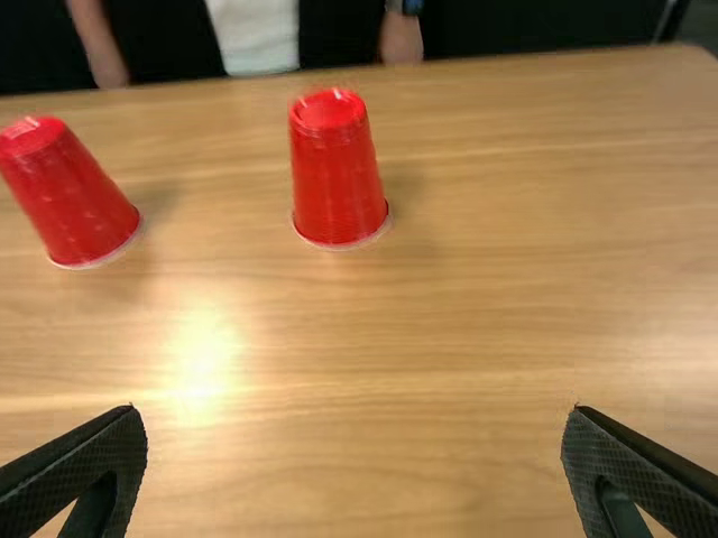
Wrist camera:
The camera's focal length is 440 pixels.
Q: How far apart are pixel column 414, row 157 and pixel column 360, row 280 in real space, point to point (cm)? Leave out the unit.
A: 18.9
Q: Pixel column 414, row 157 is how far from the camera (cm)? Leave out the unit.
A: 49.3
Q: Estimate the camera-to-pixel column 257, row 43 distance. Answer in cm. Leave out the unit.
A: 65.5
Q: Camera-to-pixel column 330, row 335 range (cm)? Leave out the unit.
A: 34.5
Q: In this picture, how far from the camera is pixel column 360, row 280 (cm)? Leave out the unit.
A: 37.9
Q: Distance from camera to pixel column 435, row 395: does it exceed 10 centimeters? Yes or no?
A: yes
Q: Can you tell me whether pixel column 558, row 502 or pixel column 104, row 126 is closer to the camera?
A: pixel column 558, row 502
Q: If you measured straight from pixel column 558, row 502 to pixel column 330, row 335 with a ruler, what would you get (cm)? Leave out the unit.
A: 18.7
